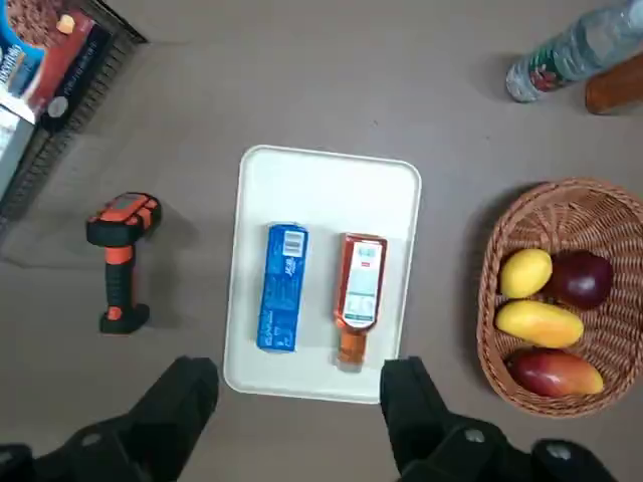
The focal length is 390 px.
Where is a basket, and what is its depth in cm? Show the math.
Pixel: (612, 346)
Edges: (559, 182), (559, 417)
Span in the image = 417 - 182 = 235 px
Physical span ≈ 34.2 cm
Distance = focal length × physical span / span in the image = 390 × 34.2 / 235 = 56.8 cm
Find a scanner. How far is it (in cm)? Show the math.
Pixel: (120, 263)
Edges: (109, 334), (126, 193)
Span in the image = √((126 - 109)² + (334 - 193)²) = 142 px
Physical span ≈ 19.5 cm
Distance = focal length × physical span / span in the image = 390 × 19.5 / 142 = 53.6 cm
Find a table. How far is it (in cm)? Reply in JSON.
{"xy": [301, 441], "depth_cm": 62.2}
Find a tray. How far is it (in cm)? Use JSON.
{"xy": [323, 186], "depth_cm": 57.5}
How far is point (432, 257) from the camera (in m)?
0.592
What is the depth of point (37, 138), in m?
0.556
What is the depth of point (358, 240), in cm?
52.9
